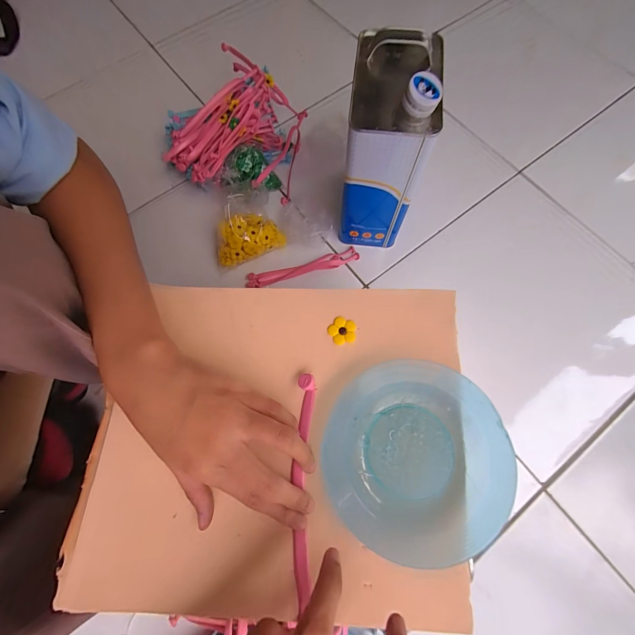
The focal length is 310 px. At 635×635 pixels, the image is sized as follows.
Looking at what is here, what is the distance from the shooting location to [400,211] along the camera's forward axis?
47.4 cm

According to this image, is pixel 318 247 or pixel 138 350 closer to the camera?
pixel 138 350

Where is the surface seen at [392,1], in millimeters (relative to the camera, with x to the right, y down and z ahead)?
(209, -882, 857)

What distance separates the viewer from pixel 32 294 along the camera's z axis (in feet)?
0.550

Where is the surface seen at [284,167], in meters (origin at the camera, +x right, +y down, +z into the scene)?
(-0.068, -0.304, 0.622)

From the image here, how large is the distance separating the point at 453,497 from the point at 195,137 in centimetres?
63.9

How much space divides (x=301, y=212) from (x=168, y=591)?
1.676 ft

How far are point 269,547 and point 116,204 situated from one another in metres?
0.292

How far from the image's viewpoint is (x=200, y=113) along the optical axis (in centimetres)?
55.2

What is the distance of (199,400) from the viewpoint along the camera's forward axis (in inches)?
8.04

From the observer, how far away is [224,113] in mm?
543

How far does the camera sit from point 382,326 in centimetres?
26.8

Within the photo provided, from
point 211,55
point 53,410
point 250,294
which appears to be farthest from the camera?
point 211,55

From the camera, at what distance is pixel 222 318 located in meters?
0.269

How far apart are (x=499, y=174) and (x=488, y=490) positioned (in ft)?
1.959

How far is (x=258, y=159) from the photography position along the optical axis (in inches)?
21.64

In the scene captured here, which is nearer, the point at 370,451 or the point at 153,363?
the point at 153,363

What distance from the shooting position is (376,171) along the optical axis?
407 millimetres

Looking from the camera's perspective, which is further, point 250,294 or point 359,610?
point 250,294

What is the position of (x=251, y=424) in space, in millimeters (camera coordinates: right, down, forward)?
(-44, 71, 204)

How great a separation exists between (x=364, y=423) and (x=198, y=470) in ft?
0.403

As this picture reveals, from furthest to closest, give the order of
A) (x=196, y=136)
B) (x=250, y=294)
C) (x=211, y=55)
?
(x=211, y=55) > (x=196, y=136) > (x=250, y=294)

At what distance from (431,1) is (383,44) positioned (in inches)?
32.46
